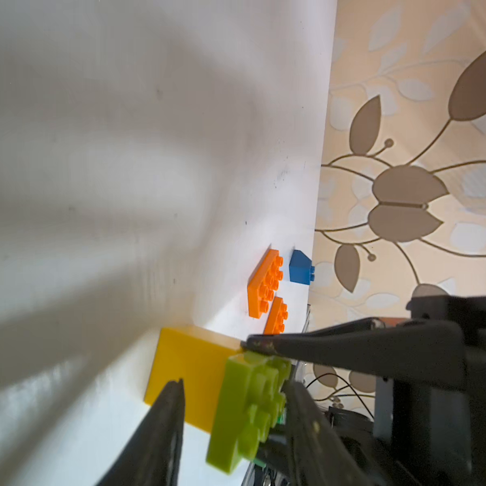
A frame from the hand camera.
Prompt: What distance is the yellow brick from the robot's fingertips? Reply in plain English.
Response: The gap between the jaw tips and the yellow brick is about 3.0 cm.

